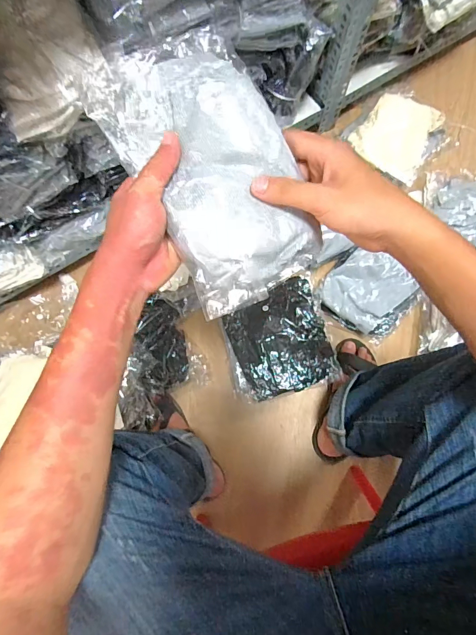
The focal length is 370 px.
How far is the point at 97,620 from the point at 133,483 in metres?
0.106

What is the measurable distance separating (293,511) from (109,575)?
0.536 meters

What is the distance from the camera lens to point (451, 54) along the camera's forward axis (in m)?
1.048

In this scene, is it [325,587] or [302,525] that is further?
[302,525]

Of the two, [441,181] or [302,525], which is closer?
[302,525]

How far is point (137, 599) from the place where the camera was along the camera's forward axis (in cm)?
31.7

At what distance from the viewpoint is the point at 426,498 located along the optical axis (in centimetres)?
36.3

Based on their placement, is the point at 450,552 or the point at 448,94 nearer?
the point at 450,552

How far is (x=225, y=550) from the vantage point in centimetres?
36.1

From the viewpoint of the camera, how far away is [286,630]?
33.9 centimetres

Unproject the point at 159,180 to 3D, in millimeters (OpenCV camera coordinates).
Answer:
(-65, -112, 301)

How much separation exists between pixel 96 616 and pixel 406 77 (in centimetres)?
130.0

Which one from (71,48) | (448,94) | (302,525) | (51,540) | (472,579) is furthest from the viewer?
(448,94)

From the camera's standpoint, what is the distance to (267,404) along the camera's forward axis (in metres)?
0.813

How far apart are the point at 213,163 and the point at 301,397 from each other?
1.982ft

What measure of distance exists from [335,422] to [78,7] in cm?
79.5

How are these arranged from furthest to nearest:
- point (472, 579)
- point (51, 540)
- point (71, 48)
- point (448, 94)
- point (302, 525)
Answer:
point (448, 94) > point (302, 525) > point (71, 48) > point (472, 579) > point (51, 540)

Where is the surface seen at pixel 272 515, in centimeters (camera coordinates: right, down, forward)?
(7.1, 41.1, 76.0)

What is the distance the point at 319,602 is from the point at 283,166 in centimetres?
41.0

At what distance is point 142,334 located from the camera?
0.814 m

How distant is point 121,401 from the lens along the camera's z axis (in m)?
0.760

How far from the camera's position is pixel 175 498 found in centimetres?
38.7

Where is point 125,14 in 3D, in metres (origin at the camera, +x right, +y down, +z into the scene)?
(-0.161, -0.436, 0.526)
